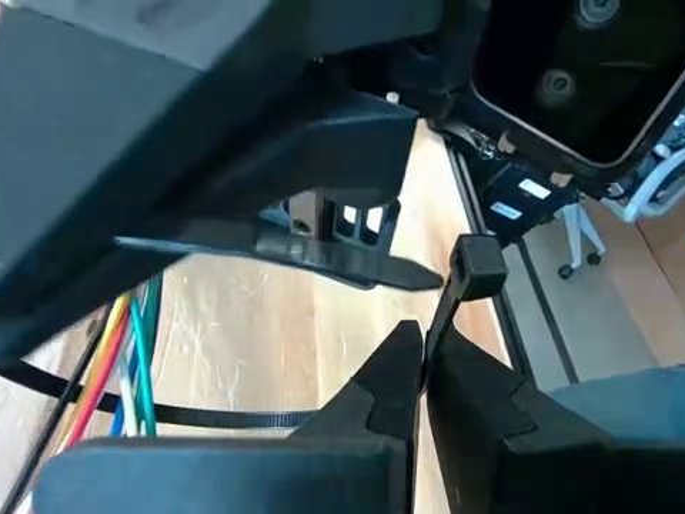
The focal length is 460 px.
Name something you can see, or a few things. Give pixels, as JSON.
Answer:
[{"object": "thin black zip tie", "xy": [441, 317]}]

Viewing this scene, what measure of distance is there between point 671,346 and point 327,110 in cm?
223.2

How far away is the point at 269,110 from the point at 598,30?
7.2 centimetres

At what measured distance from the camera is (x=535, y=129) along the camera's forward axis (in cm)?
11.1

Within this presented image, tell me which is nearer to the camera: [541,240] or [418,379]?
[418,379]

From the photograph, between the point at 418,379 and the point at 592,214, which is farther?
the point at 592,214

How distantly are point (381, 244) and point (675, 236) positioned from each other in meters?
2.30

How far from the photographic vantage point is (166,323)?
18.1 cm

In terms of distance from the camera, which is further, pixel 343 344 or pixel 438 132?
pixel 438 132

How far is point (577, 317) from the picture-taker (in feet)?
5.74

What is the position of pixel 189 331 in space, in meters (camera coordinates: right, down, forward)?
(-0.059, 0.029, 0.184)

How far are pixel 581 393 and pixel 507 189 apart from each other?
0.883 ft

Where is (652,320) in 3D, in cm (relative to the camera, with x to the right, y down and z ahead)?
(133.4, 27.3, 188.4)

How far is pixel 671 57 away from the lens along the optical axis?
0.296ft

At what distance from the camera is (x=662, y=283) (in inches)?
75.50

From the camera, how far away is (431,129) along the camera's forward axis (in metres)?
0.40

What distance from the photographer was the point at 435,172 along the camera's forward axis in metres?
0.36

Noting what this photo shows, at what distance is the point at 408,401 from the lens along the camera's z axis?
0.07 m
